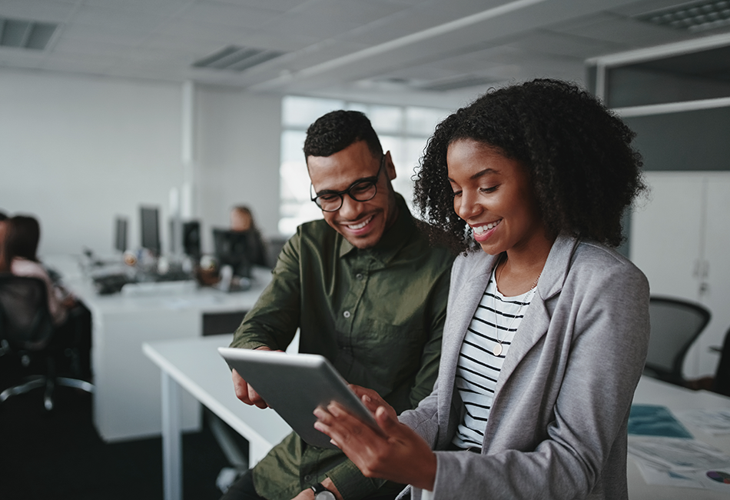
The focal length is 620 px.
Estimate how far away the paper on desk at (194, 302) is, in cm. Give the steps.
Endpoints: (166, 304), (222, 299)
Physical span: about 36.5 cm
Span in pixels = sqrt((222 - 166)^2 + (304 - 299)^2) = 56 px
Depth = focal length * physical span / span in pixels = 620 * 36.5 / 56 = 404.1 cm
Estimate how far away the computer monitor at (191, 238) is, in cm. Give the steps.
Endpoints: (193, 220), (195, 259)
Physical span: about 34.5 cm
Span in pixels = sqrt((195 - 193)^2 + (259 - 220)^2) = 39 px
Depth = focal length * physical span / span in pixels = 620 * 34.5 / 39 = 548.5 cm
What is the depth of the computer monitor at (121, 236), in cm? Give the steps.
Endpoints: (121, 217), (120, 252)
Physical span: about 35.4 cm
Span in pixels = sqrt((121 - 120)^2 + (252 - 217)^2) = 35 px
Depth = focal length * physical span / span in pixels = 620 * 35.4 / 35 = 627.1 cm
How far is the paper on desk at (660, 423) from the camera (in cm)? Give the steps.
Endpoints: (627, 431), (692, 435)
Physical span: about 20.2 cm
Span in pixels = sqrt((692 - 627)^2 + (435 - 431)^2) = 65 px
Depth = focal length * physical span / span in pixels = 620 * 20.2 / 65 = 192.7 cm
